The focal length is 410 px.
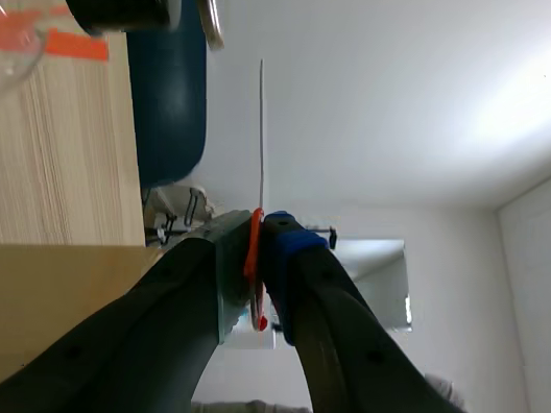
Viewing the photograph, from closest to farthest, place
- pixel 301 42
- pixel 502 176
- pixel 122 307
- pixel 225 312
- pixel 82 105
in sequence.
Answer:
pixel 122 307, pixel 225 312, pixel 82 105, pixel 301 42, pixel 502 176

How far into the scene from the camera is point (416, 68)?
1376mm

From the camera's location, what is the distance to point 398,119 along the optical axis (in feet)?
5.489

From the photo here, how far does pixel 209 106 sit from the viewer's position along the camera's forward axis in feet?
5.308

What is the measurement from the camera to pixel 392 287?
271.6cm

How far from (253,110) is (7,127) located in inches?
55.19

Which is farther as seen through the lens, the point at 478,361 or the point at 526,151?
the point at 478,361

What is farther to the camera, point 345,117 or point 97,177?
point 345,117

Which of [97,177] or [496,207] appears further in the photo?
[496,207]

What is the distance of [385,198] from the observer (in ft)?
8.216

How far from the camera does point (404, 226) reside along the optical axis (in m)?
2.649

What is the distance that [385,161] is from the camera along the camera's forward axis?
2.025m

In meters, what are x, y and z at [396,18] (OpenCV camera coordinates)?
(0.352, -0.551, 1.177)

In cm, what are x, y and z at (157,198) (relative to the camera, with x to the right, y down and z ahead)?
(-66.5, -4.4, 233.9)

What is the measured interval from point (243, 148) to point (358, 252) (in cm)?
128.9

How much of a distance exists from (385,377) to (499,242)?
9.578 ft

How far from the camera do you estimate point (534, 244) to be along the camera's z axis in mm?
2273

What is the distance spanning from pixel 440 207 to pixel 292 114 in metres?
1.438

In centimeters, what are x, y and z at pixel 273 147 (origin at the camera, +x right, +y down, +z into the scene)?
(-0.6, -27.5, 191.8)

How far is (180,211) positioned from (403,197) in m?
1.356

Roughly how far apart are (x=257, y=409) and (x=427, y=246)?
73.95 inches

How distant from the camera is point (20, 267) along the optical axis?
0.221 meters

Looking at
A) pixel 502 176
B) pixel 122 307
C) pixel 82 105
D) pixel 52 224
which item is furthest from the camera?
pixel 502 176
